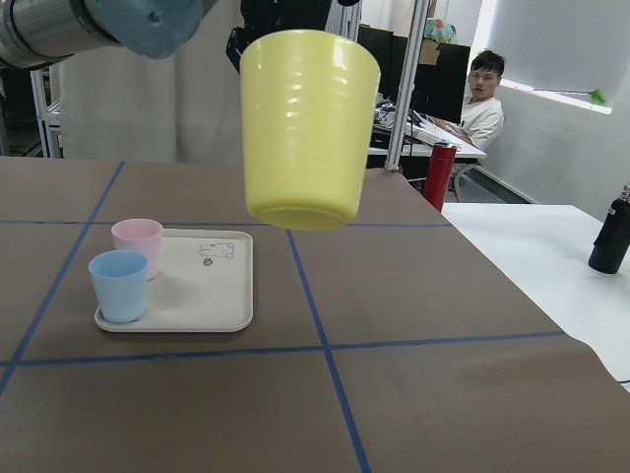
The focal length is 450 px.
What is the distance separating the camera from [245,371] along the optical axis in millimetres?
590

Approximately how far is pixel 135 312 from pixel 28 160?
0.80m

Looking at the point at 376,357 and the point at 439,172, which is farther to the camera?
the point at 439,172

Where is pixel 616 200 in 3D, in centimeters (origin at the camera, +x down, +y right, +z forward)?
(-8.6, 74.7, 112.9)

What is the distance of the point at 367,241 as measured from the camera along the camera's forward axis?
3.159ft

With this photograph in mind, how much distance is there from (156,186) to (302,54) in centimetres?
95.7

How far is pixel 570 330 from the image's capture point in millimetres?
933

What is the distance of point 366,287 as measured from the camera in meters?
0.80

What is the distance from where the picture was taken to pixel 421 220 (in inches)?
43.42

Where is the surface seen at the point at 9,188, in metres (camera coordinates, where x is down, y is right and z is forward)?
(-0.105, -0.694, 1.027)

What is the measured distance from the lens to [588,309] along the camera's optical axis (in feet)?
3.31

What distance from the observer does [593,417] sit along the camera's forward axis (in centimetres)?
57.6

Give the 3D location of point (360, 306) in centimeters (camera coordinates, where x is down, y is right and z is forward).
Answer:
(11.8, 7.3, 74.7)

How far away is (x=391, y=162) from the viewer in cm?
140.7

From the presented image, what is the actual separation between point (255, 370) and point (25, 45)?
464 mm

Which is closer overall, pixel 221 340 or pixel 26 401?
pixel 26 401

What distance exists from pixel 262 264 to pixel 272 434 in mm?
373

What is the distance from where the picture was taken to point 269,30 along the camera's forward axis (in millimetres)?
318

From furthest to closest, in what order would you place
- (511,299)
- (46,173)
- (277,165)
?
(46,173), (511,299), (277,165)

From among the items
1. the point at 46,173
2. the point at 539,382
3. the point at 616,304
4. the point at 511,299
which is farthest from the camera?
the point at 46,173

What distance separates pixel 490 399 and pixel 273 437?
28.5cm

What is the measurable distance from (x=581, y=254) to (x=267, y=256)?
3.015ft

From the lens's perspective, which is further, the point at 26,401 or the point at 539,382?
the point at 539,382
